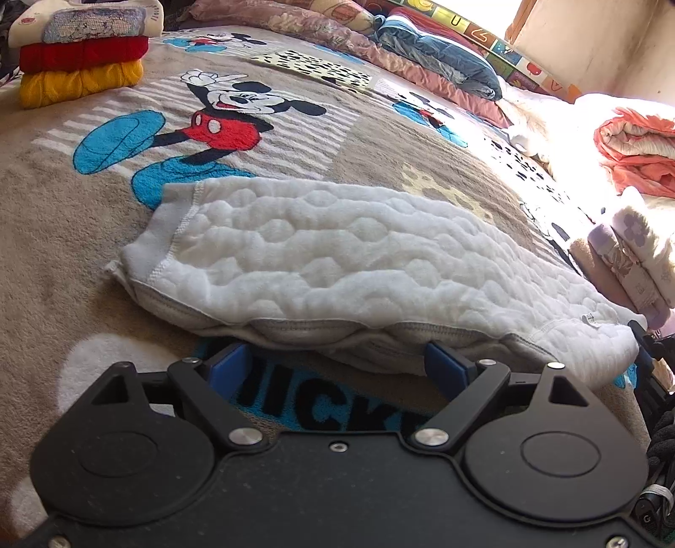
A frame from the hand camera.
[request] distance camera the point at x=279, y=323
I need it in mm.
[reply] Approximately 132 mm.
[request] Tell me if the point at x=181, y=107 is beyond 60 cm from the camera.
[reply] nope
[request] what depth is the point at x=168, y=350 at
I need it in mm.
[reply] The point at x=168, y=350 sits about 134 mm away.
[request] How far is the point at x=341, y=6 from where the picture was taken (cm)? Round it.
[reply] It's 93 cm away.
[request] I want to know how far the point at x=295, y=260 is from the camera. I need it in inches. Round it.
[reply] Looks like 6 in.
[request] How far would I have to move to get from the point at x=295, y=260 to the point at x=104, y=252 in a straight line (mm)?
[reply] They're about 119 mm apart.
